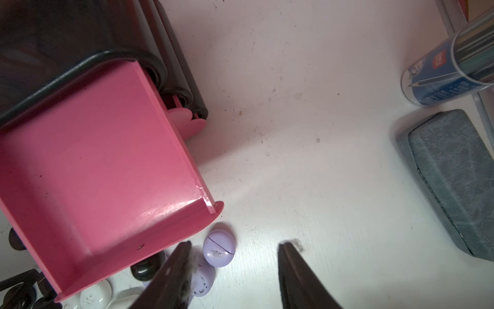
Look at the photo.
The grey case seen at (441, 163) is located twenty-nine centimetres from the end effector's fingertips.
